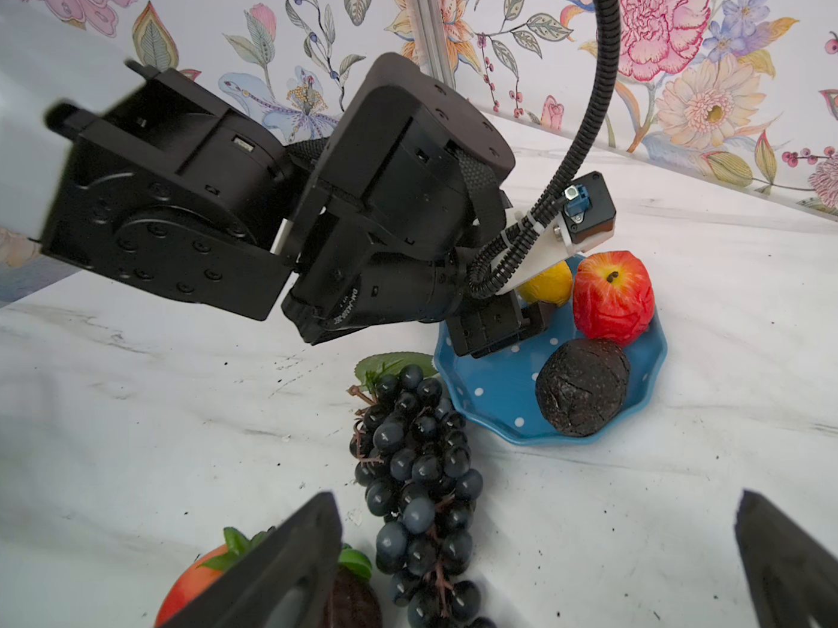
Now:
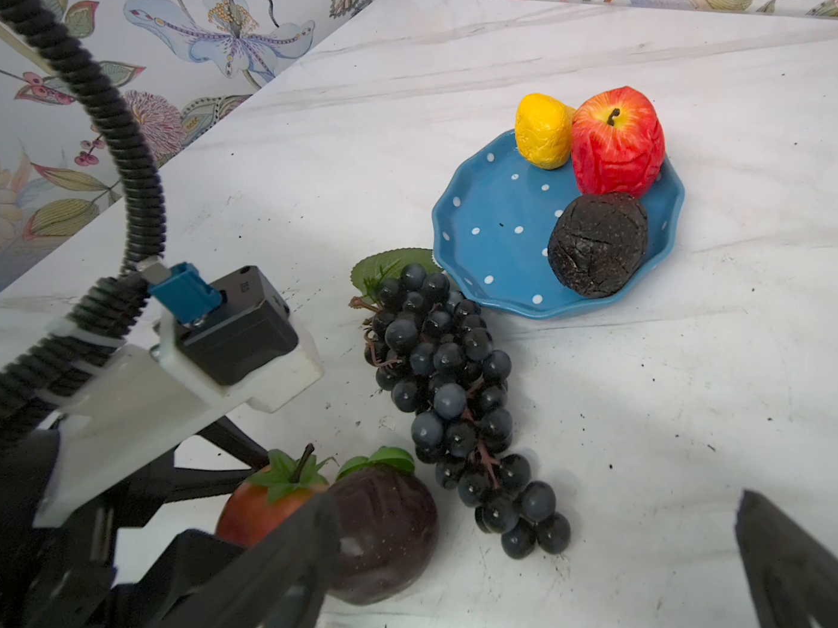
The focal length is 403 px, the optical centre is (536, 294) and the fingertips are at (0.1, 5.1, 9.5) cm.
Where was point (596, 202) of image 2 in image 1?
[585, 351]
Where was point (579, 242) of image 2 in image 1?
[564, 385]
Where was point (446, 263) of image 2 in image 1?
[443, 369]
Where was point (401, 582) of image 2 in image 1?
out of view
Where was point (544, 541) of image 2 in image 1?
out of view
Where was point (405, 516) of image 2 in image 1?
out of view
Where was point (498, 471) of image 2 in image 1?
[450, 596]
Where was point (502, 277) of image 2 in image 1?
[491, 392]
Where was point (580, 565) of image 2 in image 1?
out of view
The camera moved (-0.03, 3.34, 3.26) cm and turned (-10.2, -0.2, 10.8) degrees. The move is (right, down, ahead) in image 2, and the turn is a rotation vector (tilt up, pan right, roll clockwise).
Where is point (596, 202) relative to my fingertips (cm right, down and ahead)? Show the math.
In image 1: (585, 351)
Lens distortion: small, but non-square pixels can throw off triangulation
Depth by eye ≈ 25.2 cm
Right of the camera ≈ 3.8 cm
Down from the camera ≈ -5.4 cm
From the fingertips = (right, down, depth) - fingertips = (3.8, -5.4, 25.2) - (0.1, 5.1, 9.5) = (3.7, -10.5, 15.7) cm
Would closing now pinch that exact spot? no
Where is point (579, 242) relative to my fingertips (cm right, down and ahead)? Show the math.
In image 1: (564, 385)
Lens distortion: small, but non-square pixels can throw off triangulation
Depth by eye ≈ 24.3 cm
Right of the camera = (x - centre x) · depth / focal length = (579 - 536) · 24.3 / 403 = 2.6 cm
Down from the camera = (y - centre y) · depth / focal length = (242 - 294) · 24.3 / 403 = -3.1 cm
From the fingertips = (right, down, depth) - fingertips = (2.6, -3.1, 24.3) - (0.1, 5.1, 9.5) = (2.5, -8.2, 14.8) cm
Would closing now pinch that exact spot? no
